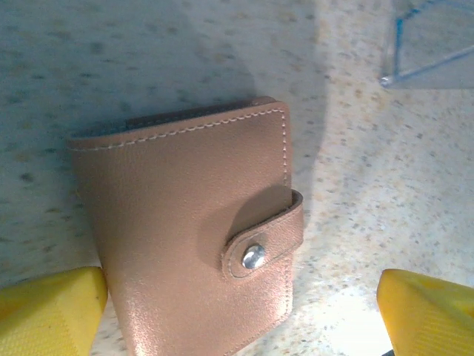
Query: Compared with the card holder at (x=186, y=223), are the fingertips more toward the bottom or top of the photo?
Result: bottom
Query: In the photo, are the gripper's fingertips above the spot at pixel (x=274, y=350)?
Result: yes
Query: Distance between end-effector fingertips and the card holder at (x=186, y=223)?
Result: 2.6 centimetres
